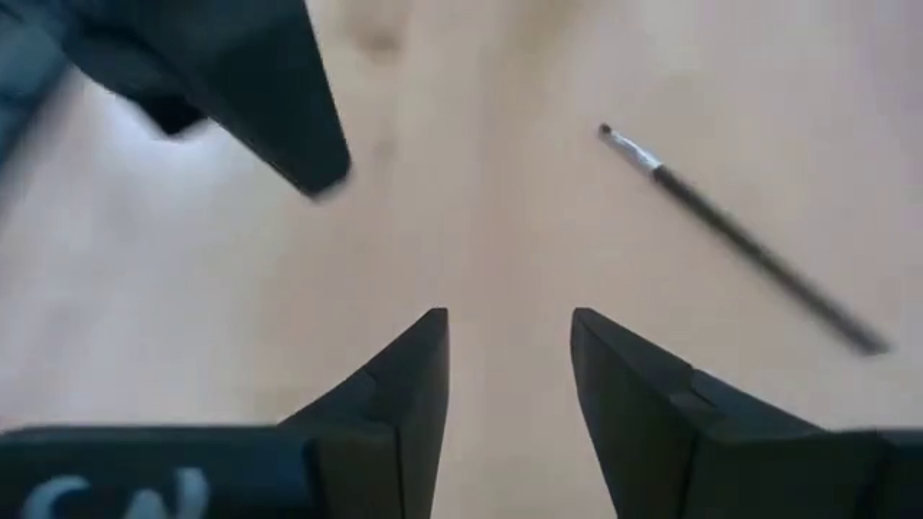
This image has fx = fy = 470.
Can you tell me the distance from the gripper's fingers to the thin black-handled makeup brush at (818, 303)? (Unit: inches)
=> 5.4 in
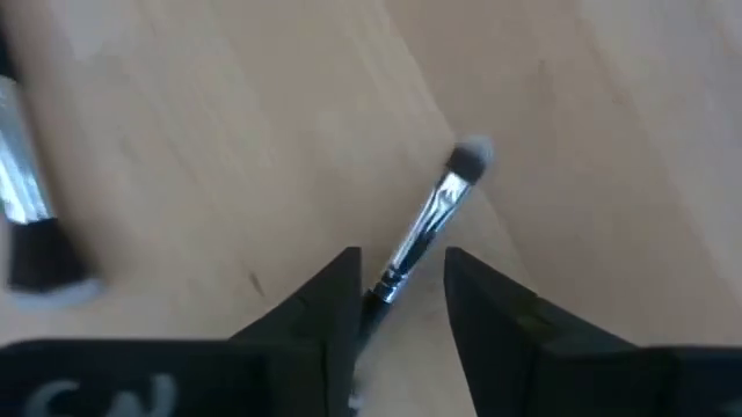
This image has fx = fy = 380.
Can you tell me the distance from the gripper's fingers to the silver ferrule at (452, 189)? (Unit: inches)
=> 1.1 in
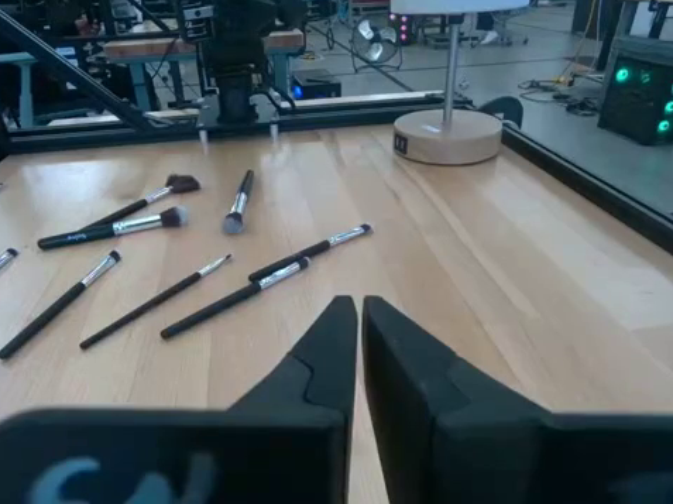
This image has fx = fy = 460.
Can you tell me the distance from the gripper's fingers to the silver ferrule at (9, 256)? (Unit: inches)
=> 17.3 in
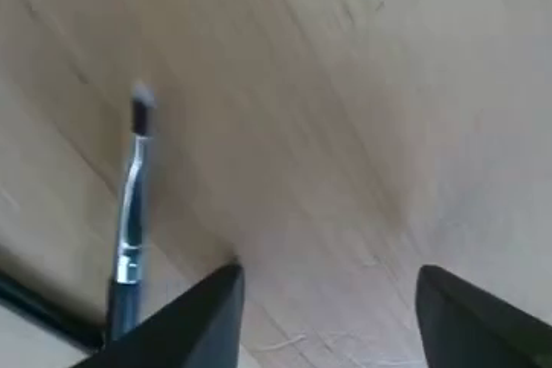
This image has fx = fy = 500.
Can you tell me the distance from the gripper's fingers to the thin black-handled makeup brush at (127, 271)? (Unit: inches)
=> 1.7 in
